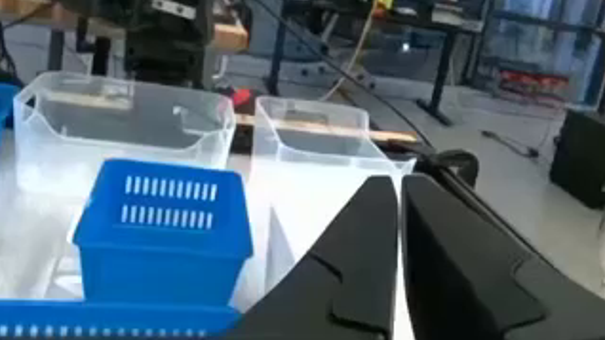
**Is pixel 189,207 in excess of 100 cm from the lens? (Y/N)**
N

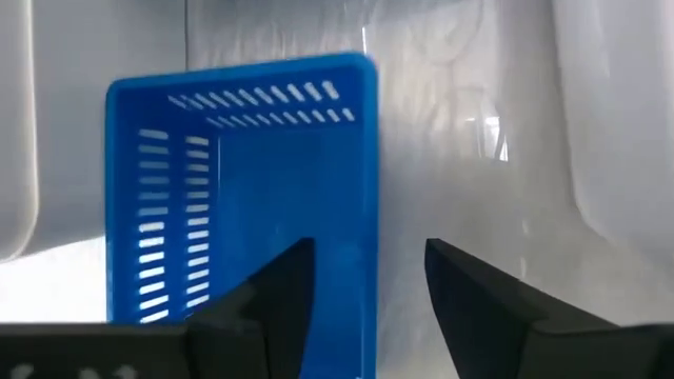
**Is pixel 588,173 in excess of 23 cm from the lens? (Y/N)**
N

